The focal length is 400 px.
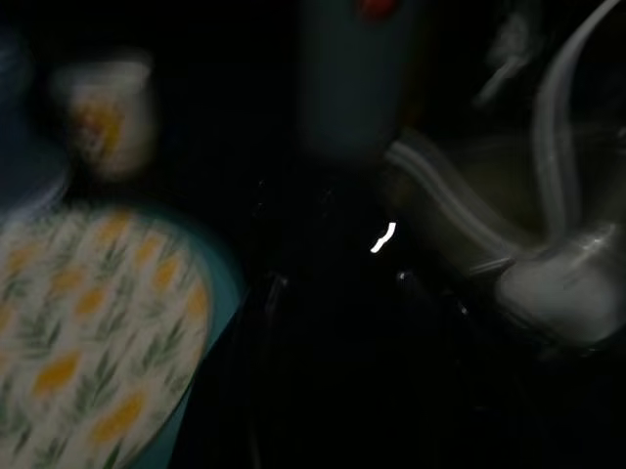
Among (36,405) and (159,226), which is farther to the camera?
(159,226)

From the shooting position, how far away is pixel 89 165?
36.8 cm

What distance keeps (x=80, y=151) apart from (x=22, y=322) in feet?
0.715

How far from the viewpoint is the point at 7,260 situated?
0.232m

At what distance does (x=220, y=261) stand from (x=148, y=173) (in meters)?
0.186

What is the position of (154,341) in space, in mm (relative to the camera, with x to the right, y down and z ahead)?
(-77, 53, 189)

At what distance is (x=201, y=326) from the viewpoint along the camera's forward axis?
0.636ft

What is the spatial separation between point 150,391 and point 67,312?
0.231 ft

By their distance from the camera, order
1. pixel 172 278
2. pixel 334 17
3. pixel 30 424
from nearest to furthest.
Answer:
1. pixel 30 424
2. pixel 172 278
3. pixel 334 17

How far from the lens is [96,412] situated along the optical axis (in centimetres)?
16.2

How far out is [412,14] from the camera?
0.398 m

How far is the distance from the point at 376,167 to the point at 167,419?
37.5 cm

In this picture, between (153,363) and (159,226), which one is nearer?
(153,363)

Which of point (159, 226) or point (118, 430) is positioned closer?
point (118, 430)

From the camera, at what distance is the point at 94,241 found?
244 millimetres

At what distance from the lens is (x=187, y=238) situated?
24.5 centimetres

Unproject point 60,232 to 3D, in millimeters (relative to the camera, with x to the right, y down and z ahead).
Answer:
(-164, 1, 254)

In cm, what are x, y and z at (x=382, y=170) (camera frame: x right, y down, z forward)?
(7.9, -7.1, 47.6)

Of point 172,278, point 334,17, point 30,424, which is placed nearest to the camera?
point 30,424

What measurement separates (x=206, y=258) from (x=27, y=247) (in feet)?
0.370

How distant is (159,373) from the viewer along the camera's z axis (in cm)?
17.6

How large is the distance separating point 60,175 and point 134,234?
135 millimetres

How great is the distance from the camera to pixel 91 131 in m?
0.367
